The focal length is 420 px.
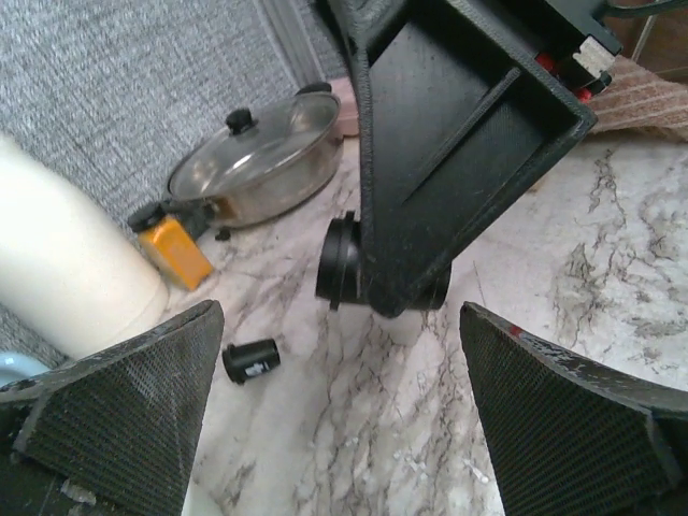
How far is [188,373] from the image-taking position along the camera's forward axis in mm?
118

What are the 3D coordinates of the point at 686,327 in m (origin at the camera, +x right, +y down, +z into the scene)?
(0.215, 0.043, 0.262)

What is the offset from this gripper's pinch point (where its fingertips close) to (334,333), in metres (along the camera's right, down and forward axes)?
(-0.002, 0.047, 0.222)

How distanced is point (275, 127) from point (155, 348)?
635 mm

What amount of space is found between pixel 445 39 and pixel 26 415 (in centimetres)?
12.2

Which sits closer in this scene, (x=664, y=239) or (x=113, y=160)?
(x=664, y=239)

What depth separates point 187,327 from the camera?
0.382ft

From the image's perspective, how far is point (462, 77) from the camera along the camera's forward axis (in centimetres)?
11.5

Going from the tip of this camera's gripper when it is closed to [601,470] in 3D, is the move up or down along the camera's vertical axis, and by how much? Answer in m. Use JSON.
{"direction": "down", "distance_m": 0.017}

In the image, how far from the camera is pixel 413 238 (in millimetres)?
125

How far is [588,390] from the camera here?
0.244ft

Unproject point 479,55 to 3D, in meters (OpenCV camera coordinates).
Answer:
(0.036, -0.055, 0.112)

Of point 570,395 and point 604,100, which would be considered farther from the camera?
point 604,100

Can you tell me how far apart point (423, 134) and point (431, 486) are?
8.48 inches

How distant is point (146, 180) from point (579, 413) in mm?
664

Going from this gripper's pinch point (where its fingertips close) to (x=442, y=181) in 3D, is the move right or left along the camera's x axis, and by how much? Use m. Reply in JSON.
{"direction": "right", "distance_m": 0.035}

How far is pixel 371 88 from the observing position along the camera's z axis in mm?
119

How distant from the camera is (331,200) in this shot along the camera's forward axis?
551mm

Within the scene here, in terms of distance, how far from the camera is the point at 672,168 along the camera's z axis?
0.368 metres

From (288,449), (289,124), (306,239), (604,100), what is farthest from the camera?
(289,124)

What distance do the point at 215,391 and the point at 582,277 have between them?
318 mm

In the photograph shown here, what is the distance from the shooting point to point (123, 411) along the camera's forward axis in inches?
3.27

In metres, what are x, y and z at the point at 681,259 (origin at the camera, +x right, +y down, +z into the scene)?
(0.241, 0.000, 0.298)

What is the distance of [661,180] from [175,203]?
1.637ft

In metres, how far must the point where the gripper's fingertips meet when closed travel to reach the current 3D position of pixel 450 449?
0.166

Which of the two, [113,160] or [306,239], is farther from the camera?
[113,160]

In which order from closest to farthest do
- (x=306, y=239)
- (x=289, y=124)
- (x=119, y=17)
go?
(x=306, y=239), (x=119, y=17), (x=289, y=124)
